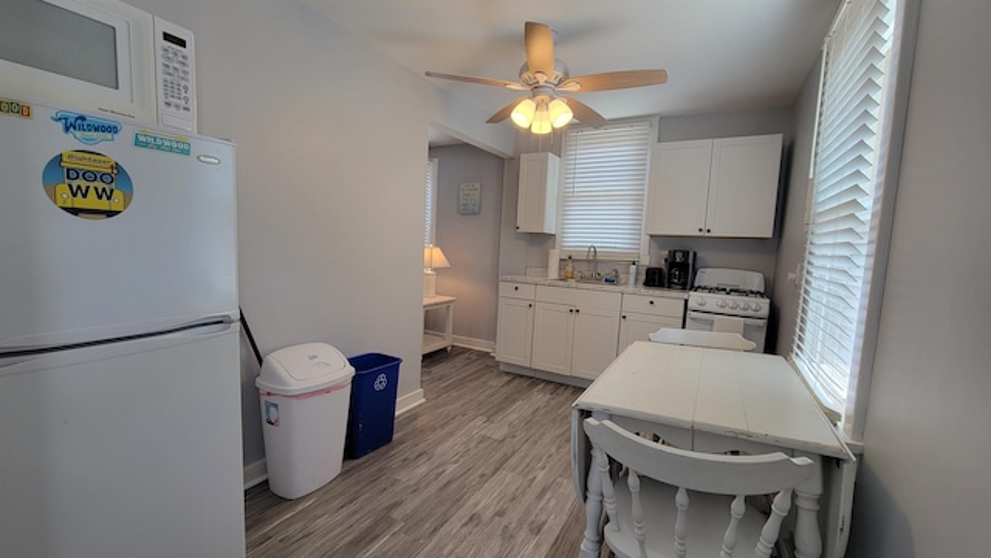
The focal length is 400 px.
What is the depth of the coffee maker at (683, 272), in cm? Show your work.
Opposite edges: (681, 249), (681, 289)
Physical size ≈ 36.8 cm
Apparent size = 289 − 249 = 40 px
Distance = focal length × physical size / apparent size = 400 × 36.8 / 40 = 368.0 cm
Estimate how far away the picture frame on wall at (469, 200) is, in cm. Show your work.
Opposite edges: (469, 181), (469, 215)
Physical size ≈ 40.6 cm
Apparent size = 215 − 181 = 34 px
Distance = focal length × physical size / apparent size = 400 × 40.6 / 34 = 477.6 cm
